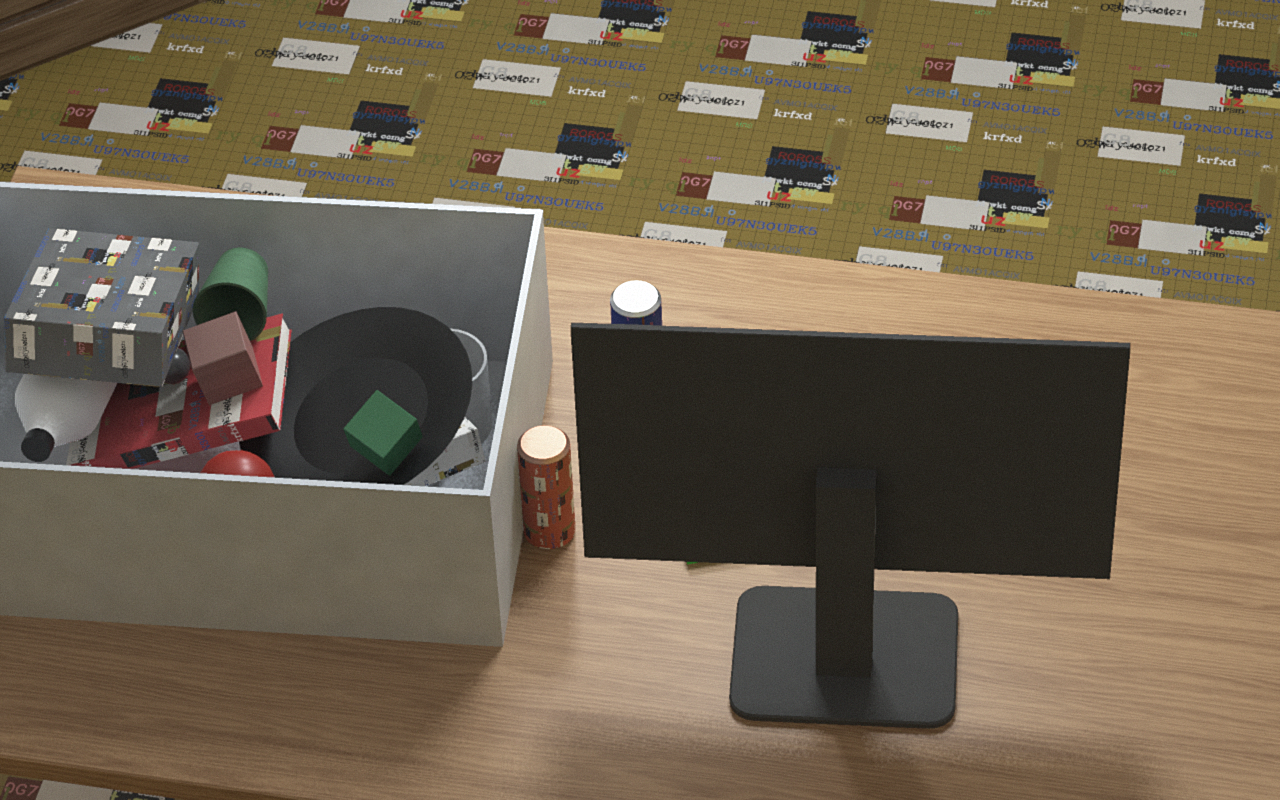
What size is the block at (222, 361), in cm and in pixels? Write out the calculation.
Real size ≈ 7.9 cm
Opposite edges: (208, 321), (235, 395)
Size in pixels = √((235 - 208)² + (395 - 321)²) = 79 px
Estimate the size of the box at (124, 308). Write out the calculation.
Real size ≈ 18.1 cm
Opposite edges: (14, 298), (190, 315)
Size in pixels = √((190 - 14)² + (315 - 298)²) = 177 px
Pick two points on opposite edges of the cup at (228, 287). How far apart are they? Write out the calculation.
Real size ≈ 6.5 cm
Opposite edges: (205, 281), (266, 299)
Size in pixels = √((266 - 205)² + (299 - 281)²) = 64 px
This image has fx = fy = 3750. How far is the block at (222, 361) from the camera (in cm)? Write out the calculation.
Distance from the camera = focal length · real size / size in pixels = 3750 · 7.9 / 79 = 375.0 cm
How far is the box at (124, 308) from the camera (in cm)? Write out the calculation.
Distance from the camera = focal length · real size / size in pixels = 3750 · 18.1 / 177 = 383.5 cm
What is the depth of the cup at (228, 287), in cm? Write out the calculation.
Distance from the camera = focal length · real size / size in pixels = 3750 · 6.5 / 64 = 380.9 cm
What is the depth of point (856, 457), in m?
3.482
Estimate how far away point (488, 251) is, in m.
3.881
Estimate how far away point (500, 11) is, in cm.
536.8
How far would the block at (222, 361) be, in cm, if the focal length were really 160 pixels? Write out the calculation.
Distance from the camera = focal length · real size / size in pixels = 160 · 7.9 / 79 = 16.0 cm
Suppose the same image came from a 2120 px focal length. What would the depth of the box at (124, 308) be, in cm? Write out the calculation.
Distance from the camera = focal length · real size / size in pixels = 2120 · 18.1 / 177 = 216.8 cm
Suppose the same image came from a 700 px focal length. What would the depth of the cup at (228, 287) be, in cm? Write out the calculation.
Distance from the camera = focal length · real size / size in pixels = 700 · 6.5 / 64 = 71.1 cm
